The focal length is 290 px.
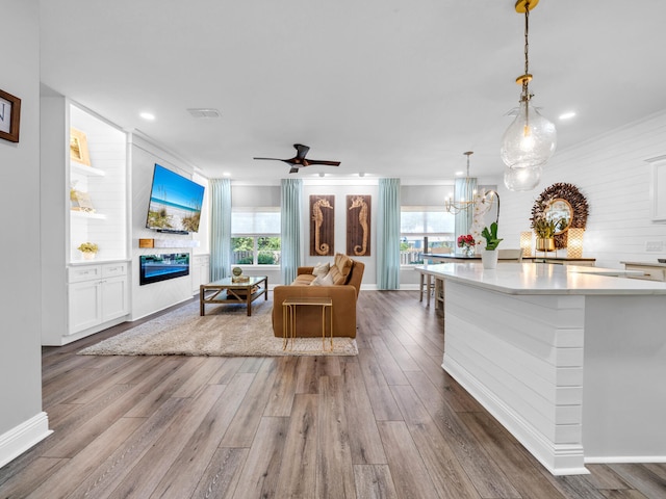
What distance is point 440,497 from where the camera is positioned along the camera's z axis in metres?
1.29

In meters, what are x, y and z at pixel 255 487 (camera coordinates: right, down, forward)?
(-0.36, 1.09, 1.34)

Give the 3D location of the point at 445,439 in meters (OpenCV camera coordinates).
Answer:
(0.65, 1.09, 1.68)

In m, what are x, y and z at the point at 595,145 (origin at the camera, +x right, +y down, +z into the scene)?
(3.90, -1.55, 4.32)

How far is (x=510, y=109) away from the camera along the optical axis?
3355 mm

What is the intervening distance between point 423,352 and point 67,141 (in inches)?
175

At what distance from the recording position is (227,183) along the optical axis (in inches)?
269

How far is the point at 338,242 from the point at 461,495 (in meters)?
5.82

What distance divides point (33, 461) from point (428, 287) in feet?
16.5

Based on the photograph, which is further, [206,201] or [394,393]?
[206,201]

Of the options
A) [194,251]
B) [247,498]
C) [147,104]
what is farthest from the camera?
[194,251]

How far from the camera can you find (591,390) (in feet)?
4.99

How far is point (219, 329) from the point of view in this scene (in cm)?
375

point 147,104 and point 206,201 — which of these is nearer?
point 147,104

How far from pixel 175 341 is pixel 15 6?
2899 mm

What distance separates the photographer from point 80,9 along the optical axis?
6.46ft

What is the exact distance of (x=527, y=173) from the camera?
8.79 ft

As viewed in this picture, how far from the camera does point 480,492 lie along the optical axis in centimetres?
131

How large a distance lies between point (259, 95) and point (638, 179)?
483 centimetres

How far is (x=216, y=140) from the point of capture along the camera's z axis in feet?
14.5

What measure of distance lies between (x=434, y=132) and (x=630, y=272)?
2702 mm

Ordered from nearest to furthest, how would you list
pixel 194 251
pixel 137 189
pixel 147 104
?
pixel 147 104 → pixel 137 189 → pixel 194 251

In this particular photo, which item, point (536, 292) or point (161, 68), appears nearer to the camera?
point (536, 292)
